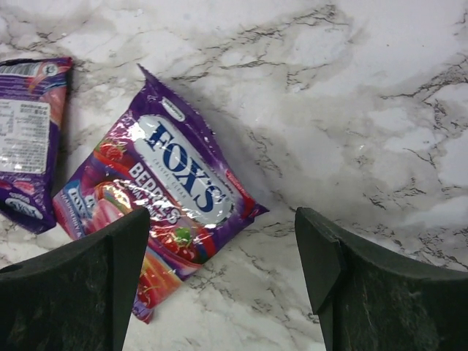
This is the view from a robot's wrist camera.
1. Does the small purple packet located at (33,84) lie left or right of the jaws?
Left, judging by the image.
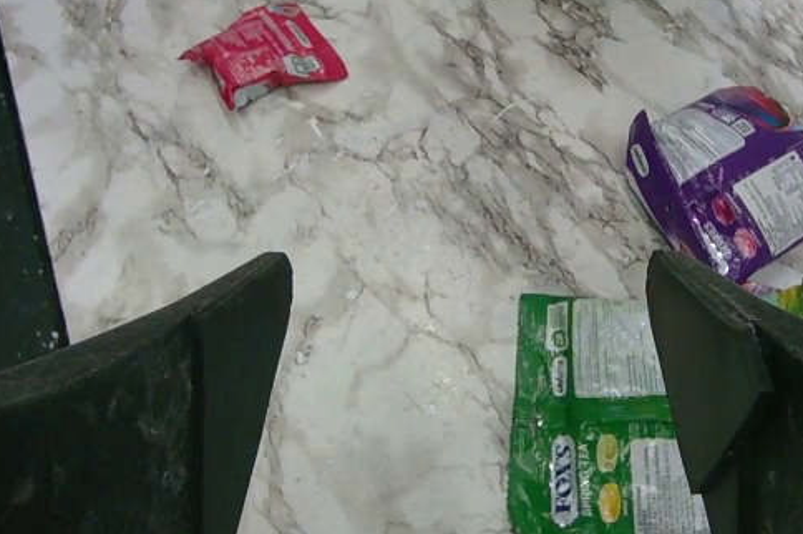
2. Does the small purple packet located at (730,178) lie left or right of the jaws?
Right, judging by the image.
